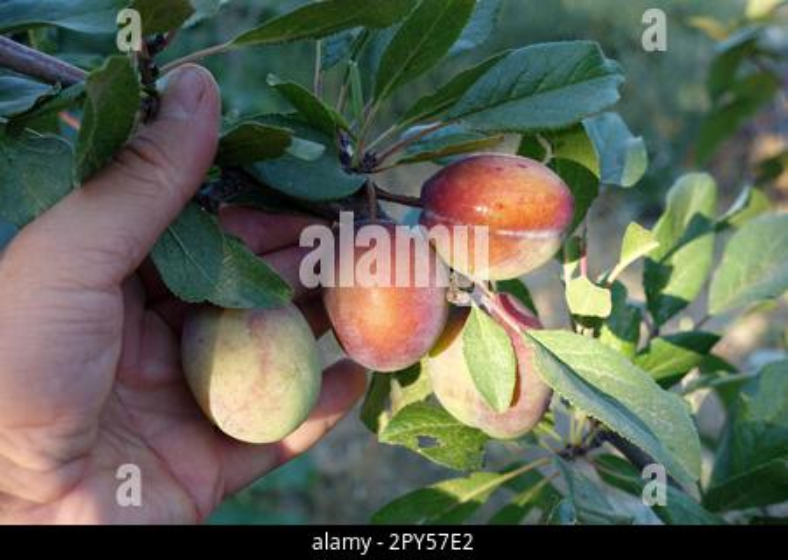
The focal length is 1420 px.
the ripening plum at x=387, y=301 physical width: 4 centimeters
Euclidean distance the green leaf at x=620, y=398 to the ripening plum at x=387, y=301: 7 centimeters
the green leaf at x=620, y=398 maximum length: 6 centimeters
